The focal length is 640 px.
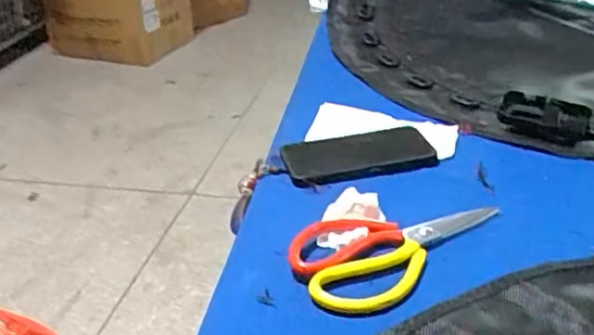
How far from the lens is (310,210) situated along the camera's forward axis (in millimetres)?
627

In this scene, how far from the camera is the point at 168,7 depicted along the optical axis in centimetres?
278.6

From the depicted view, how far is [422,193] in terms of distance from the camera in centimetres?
65.1

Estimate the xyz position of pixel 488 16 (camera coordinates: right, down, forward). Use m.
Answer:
(0.350, -0.276, 1.129)

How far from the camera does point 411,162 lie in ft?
2.27

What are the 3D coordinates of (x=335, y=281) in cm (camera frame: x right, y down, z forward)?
(3.3, 9.3, 52.3)

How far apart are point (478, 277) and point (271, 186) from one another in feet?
0.79

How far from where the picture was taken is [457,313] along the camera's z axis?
1.628 ft

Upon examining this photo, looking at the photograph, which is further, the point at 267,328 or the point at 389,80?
the point at 389,80

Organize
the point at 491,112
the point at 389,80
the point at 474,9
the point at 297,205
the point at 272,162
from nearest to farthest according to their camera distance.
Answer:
the point at 297,205 → the point at 272,162 → the point at 491,112 → the point at 389,80 → the point at 474,9

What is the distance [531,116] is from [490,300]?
0.34 metres

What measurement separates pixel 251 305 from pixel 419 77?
0.50m

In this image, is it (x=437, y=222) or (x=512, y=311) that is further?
(x=437, y=222)

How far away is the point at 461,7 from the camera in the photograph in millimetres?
1118

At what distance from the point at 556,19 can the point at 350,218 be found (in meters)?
0.76

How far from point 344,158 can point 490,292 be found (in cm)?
24.2

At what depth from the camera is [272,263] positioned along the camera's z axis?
563 millimetres

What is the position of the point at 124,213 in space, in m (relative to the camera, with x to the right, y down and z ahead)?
(-0.504, 0.136, 1.941)

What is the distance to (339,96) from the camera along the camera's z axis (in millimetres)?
869

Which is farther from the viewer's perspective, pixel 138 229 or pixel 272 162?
pixel 138 229

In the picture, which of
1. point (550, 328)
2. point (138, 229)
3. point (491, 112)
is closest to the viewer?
point (550, 328)

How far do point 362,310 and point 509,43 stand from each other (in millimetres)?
680

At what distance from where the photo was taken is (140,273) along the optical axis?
5.583 feet
